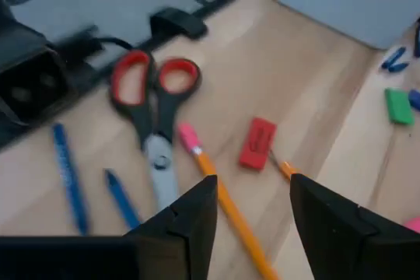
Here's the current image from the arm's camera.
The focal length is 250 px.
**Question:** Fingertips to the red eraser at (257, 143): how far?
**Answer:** 0.087 metres.

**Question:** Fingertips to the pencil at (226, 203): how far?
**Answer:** 0.062 metres.

